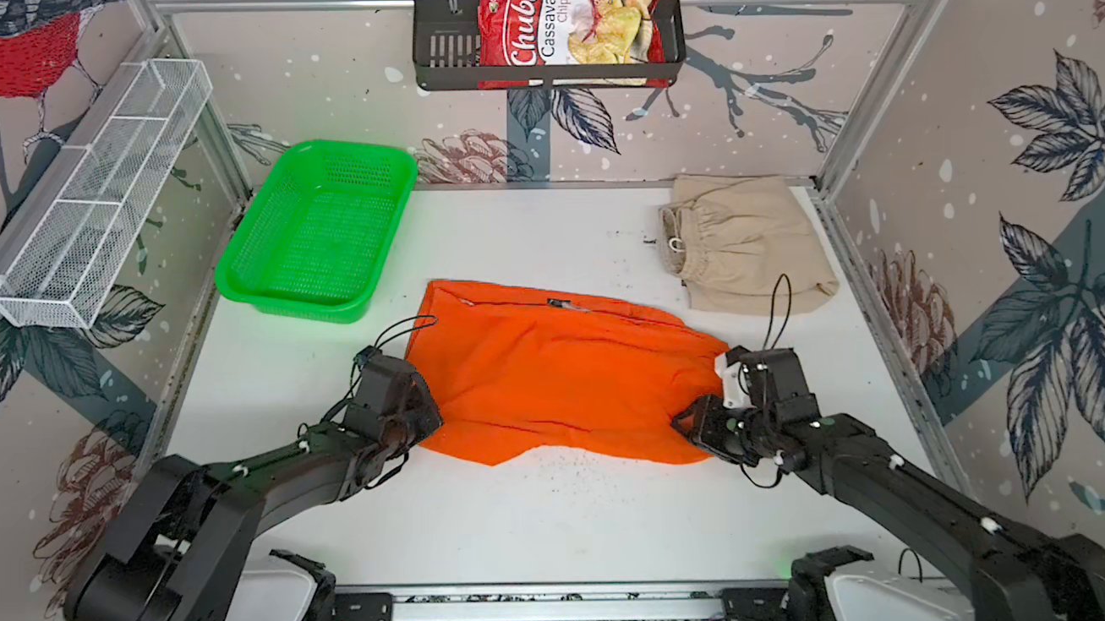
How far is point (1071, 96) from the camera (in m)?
0.72
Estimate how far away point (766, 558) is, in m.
0.81
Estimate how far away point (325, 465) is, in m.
0.59
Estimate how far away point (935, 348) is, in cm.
97.3
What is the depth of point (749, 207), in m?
1.17
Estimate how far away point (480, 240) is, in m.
1.14
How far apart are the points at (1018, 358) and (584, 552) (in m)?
0.63
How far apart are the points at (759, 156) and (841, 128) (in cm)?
15.1
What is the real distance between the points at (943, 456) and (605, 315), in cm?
54.7
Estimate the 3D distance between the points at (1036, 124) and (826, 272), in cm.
36.7
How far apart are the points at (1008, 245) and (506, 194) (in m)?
0.81
